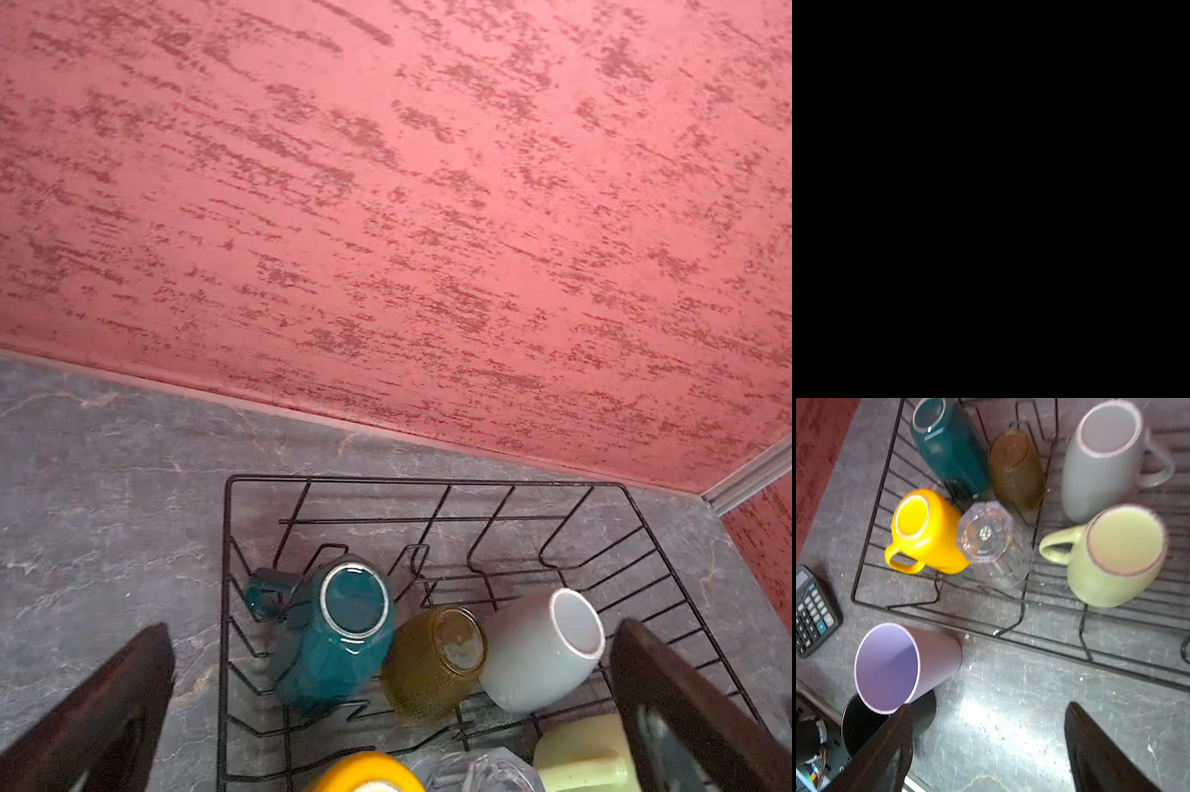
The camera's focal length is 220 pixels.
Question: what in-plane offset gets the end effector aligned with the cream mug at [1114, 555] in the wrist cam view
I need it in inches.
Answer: right: 4.0 and up: 1.3

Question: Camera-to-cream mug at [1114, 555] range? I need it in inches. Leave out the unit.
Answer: 7.0

